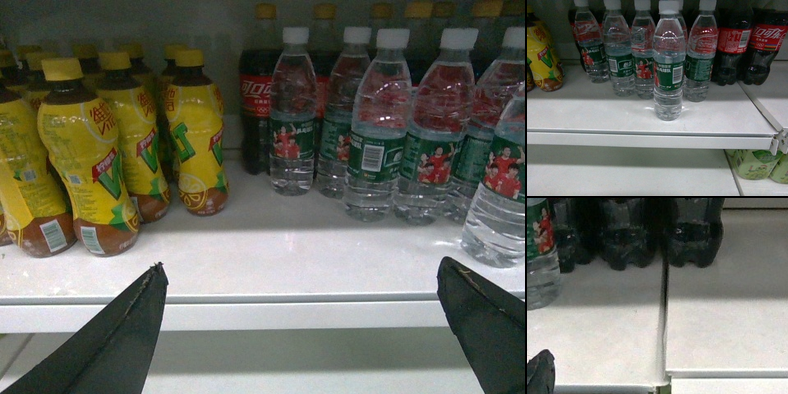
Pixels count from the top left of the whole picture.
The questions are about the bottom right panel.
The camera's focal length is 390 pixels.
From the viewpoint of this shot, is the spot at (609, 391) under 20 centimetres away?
no
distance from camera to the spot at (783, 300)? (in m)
0.414 metres from the camera.
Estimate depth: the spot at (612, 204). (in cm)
The spot at (612, 204) sits about 43.1 centimetres away.
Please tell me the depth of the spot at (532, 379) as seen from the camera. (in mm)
It's roughly 89 millimetres from the lens.
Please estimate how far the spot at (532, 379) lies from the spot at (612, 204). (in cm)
Looks like 36.3 centimetres.
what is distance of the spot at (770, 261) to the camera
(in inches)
19.1 inches, roughly.
